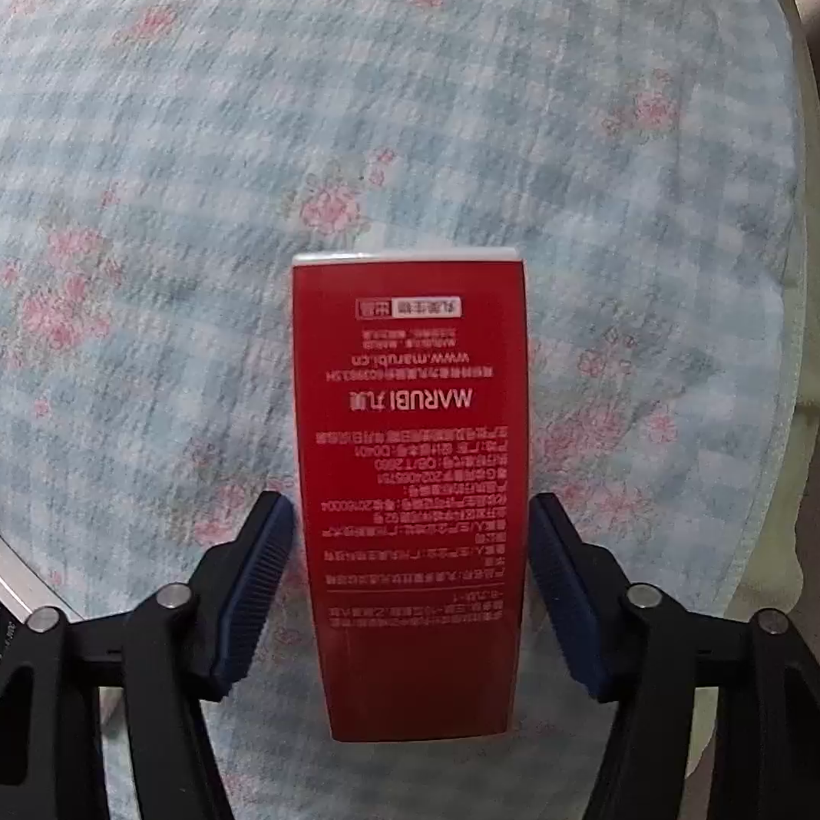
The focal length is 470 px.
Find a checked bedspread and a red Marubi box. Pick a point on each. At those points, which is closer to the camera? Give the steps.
Checked bedspread: pixel (251, 129), depth ≈ 11.1 cm
Red Marubi box: pixel (412, 474), depth ≈ 8.0 cm
Depths: 8.0 < 11.1
Closer: red Marubi box
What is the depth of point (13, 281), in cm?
11.2
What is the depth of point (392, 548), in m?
0.080
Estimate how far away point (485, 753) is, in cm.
12.3
